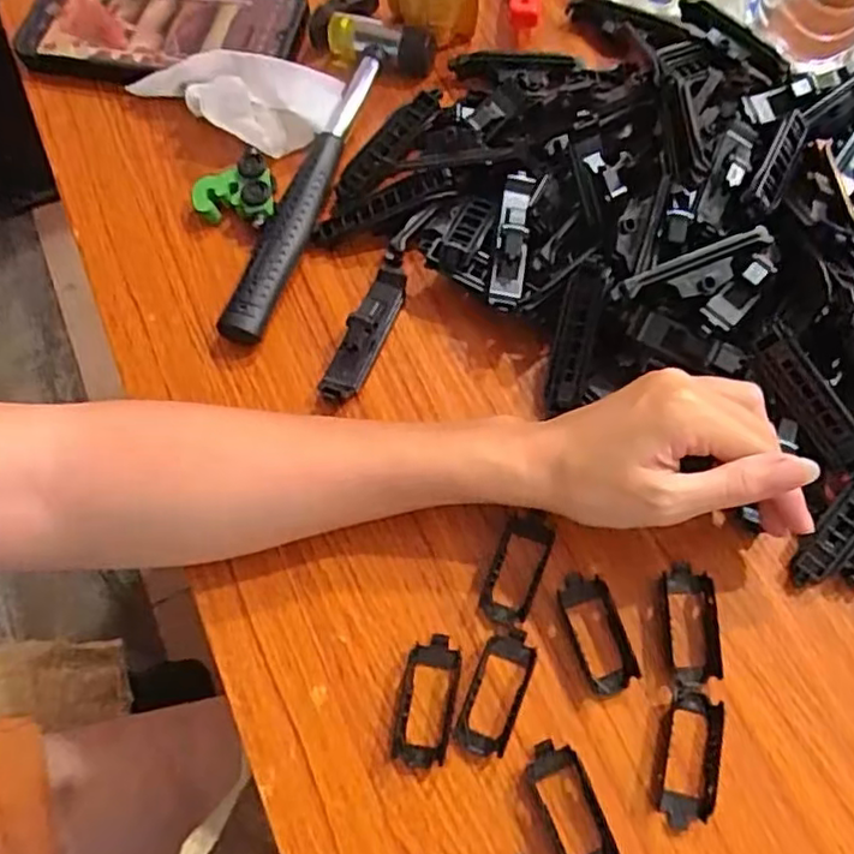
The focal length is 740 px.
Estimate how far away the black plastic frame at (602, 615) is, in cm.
31.9
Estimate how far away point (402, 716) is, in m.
0.303
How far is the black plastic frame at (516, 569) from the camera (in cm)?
32.9
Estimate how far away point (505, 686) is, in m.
0.302
